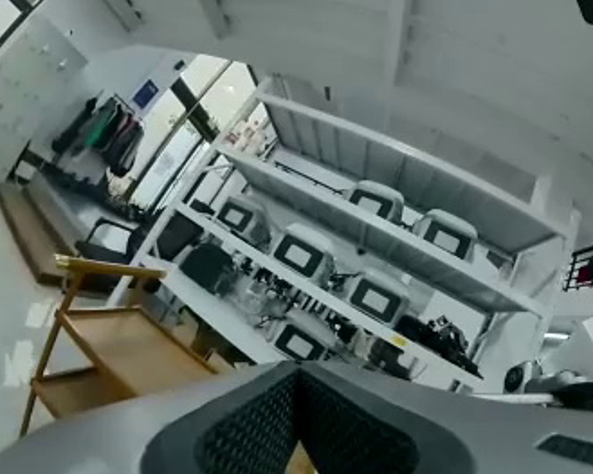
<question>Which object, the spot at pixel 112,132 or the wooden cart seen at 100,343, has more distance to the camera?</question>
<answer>The spot at pixel 112,132.</answer>
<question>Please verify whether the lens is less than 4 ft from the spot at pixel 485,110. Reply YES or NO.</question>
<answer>NO.</answer>
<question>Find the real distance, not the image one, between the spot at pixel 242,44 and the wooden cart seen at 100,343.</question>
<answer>About 9.8 ft.</answer>
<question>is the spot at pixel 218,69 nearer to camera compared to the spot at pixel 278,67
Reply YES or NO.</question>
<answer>NO.</answer>
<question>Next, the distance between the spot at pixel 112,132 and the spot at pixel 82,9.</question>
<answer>About 5.7 ft.</answer>
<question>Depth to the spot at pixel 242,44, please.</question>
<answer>About 8.0 ft.</answer>
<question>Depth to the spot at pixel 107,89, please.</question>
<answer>About 10.3 ft.</answer>
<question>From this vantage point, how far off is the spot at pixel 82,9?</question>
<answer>About 7.4 ft.</answer>
